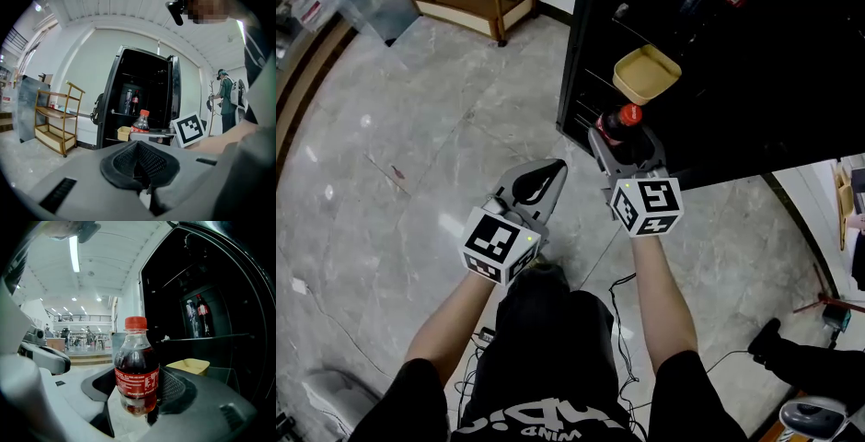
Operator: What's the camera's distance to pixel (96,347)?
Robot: ~246.8cm
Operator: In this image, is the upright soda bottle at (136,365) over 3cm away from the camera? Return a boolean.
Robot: true
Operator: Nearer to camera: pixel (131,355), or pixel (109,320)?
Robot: pixel (131,355)
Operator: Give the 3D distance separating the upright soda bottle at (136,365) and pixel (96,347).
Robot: ~303.8cm
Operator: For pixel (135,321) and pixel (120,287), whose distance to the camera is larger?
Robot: pixel (120,287)
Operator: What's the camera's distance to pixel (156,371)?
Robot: ~6.6cm
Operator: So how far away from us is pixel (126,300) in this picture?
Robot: ~231.0cm
